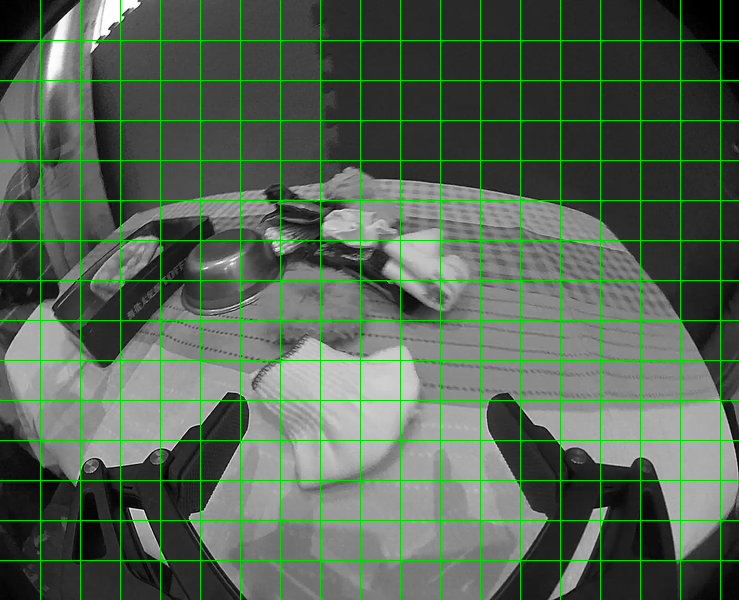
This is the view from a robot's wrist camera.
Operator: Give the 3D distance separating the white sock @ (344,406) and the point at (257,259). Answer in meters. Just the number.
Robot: 0.199
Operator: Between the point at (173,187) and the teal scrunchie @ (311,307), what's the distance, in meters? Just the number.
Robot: 0.715
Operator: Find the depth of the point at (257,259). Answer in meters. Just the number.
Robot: 0.281
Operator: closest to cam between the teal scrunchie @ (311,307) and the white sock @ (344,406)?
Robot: white sock
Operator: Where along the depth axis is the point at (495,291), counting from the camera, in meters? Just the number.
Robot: 0.265
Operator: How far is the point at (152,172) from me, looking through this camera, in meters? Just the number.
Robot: 0.563
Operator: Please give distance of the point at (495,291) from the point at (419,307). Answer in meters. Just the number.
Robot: 0.085
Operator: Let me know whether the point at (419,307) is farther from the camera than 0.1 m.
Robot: Yes.
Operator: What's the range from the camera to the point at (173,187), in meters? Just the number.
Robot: 0.596
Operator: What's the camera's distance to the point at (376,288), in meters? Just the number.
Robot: 0.262
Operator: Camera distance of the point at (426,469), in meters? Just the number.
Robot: 0.149
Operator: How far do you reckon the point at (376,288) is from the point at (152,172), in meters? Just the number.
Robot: 0.796
